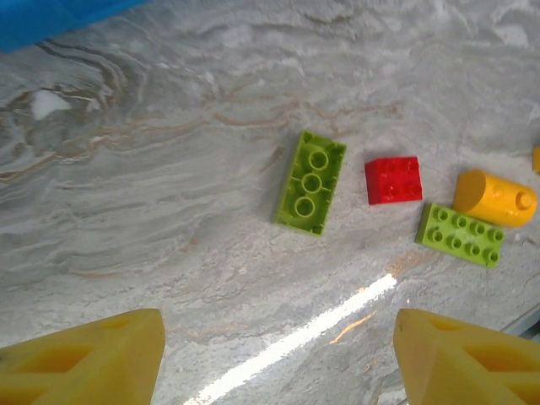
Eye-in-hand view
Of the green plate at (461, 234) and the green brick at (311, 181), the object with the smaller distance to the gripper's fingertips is the green brick.
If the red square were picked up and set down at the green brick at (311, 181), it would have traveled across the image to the left.
